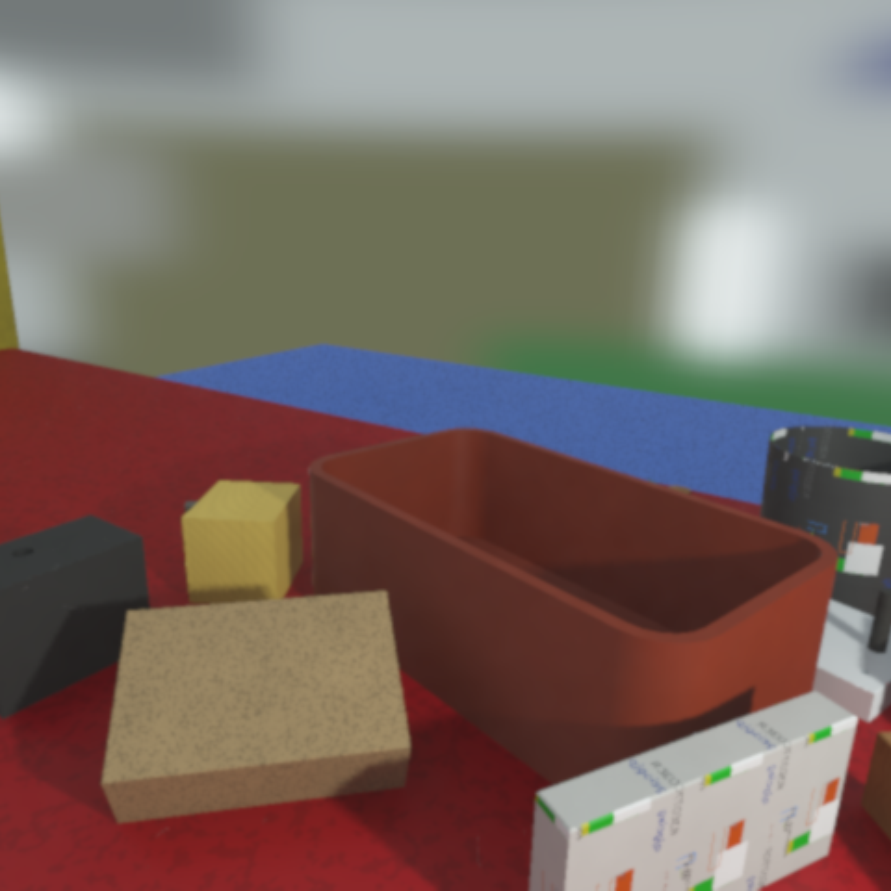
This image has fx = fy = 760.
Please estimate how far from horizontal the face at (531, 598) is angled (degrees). ~89°
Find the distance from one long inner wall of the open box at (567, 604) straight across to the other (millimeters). ~157 millimeters
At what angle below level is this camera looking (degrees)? ~17°
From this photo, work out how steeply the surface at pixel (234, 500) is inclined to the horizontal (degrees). ~0°
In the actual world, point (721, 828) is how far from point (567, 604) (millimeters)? ~107 millimeters
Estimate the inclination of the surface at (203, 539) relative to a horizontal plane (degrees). ~90°
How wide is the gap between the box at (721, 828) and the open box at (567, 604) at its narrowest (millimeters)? ~17 millimeters
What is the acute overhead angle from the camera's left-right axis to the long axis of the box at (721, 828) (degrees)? ~27°
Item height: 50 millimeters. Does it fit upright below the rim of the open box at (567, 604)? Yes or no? yes
